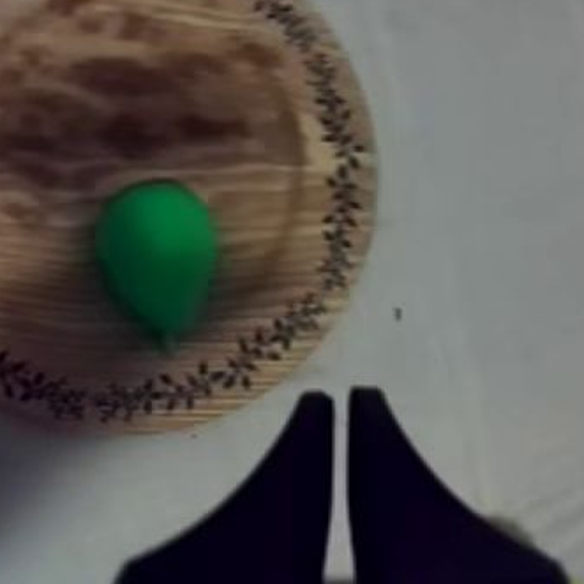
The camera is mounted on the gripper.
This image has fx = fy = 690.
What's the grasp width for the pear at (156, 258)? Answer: Roughly 7.1 centimeters
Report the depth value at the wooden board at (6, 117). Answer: Roughly 33.9 centimeters
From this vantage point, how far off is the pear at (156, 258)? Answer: Roughly 32.6 centimeters
